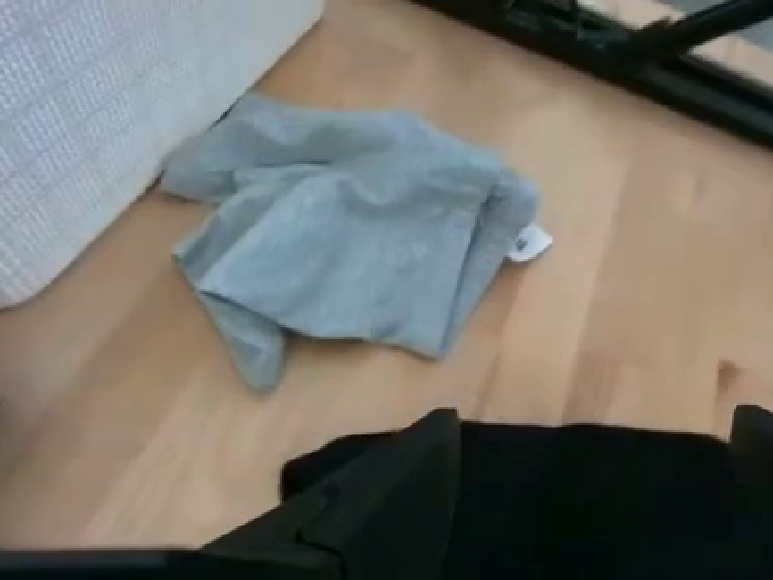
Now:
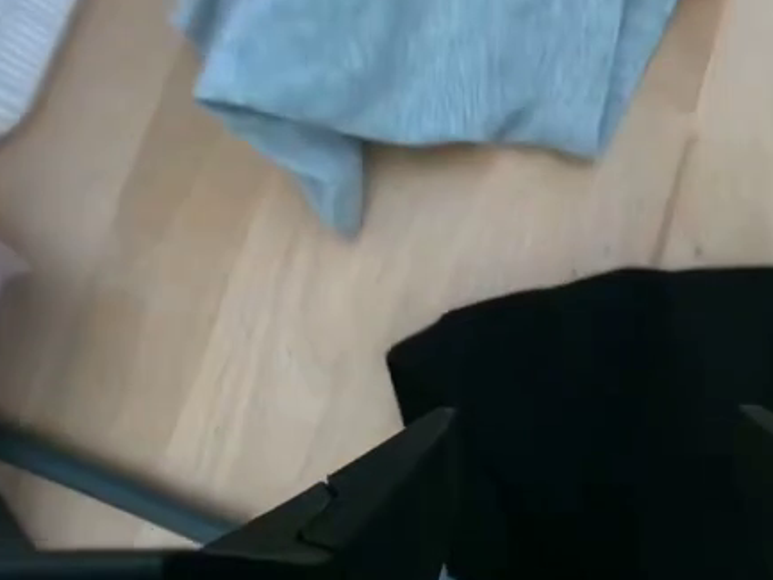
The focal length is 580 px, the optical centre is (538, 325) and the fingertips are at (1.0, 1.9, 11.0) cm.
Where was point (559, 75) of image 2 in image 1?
[420, 308]
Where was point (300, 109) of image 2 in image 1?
[258, 305]
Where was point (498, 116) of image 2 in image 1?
[380, 327]
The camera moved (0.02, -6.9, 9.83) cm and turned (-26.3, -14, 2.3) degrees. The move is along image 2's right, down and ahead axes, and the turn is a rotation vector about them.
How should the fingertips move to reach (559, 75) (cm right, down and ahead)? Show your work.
In image 1: (420, 308)
Lens distortion: small
With the camera's turn undone = (420, 308) rotated by (26.3, 14, -2.3) degrees = (554, 22)
Disparity in y = 22 - 75 = -53 px
Pixels from centre = 22 - 325 = -303 px
Depth = (focal length · move down - pixels from centre · move ahead) / disparity = (580 · (-6.9) - (-303) · 9.83) / (-53) = (-4002 - (-2978.49)) / (-53) = -1023.51 / (-53) = 19.3 cm
Right of the camera = (x - centre x) · depth / focal length = (559 - 538) · 19.3 / 580 = 0.7 cm
Down from the camera = (y - centre y) · depth / focal length = (75 - 325) · 19.3 / 580 = -8.3 cm
From the fingertips = (right, down, depth) - fingertips = (0.7, -8.3, 19.3) - (1.0, 1.9, 11.0) = (-0.3, -10.2, 8.3) cm
Between the fingers? no
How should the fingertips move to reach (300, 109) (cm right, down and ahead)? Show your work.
In image 1: (258, 305)
Lens distortion: small
With the camera's turn undone = (258, 305) rotated by (26.3, 14, -2.3) degrees = (390, 37)
Disparity in x = 390 - 300 = 90 px
Pixels from centre = 390 - 538 = -148 px
Depth = (focal length · move right - pixels from centre · move ahead) / disparity = (580 · 0.02 - (-148) · 9.83) / 90 = (11.6 - (-1454.84)) / 90 = 1466.44 / 90 = 16.3 cm
Right of the camera = (x - centre x) · depth / focal length = (300 - 538) · 16.3 / 580 = -6.7 cm
Down from the camera = (y - centre y) · depth / focal length = (109 - 325) · 16.3 / 580 = -6.1 cm
From the fingertips = (right, down, depth) - fingertips = (-6.7, -6.1, 16.3) - (1.0, 1.9, 11.0) = (-7.7, -8.0, 5.3) cm
Between the fingers? no
